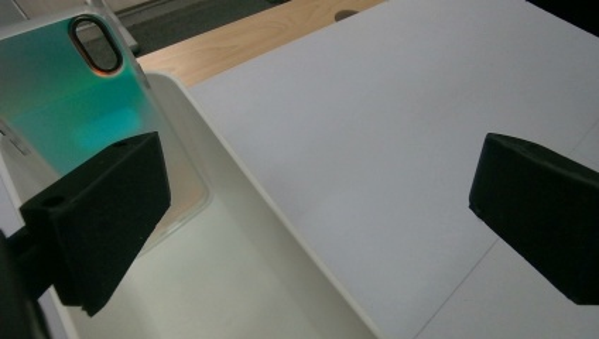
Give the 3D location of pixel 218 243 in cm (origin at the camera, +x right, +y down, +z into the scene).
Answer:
(-6.1, 5.5, 22.8)

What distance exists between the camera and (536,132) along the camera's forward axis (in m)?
0.324

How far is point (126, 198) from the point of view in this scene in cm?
7.0

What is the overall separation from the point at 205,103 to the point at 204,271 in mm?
167

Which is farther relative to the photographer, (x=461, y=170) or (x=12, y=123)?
(x=461, y=170)

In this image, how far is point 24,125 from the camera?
0.520 feet

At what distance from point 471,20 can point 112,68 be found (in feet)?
1.522

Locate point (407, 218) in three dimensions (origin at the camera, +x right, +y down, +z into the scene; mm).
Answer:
(90, 41, 256)

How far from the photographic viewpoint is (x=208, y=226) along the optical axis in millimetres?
234

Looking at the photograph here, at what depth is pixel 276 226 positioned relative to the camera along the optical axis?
155 mm

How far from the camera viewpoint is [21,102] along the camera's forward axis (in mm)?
154

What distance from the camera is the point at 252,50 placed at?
0.388 metres

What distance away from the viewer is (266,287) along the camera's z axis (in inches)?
8.43

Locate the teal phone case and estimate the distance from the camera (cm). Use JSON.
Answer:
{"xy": [64, 106], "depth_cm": 16.7}

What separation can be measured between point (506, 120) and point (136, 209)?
373 millimetres

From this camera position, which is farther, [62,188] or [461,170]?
[461,170]

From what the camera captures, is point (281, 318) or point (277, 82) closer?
point (281, 318)

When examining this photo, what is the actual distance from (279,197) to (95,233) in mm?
197
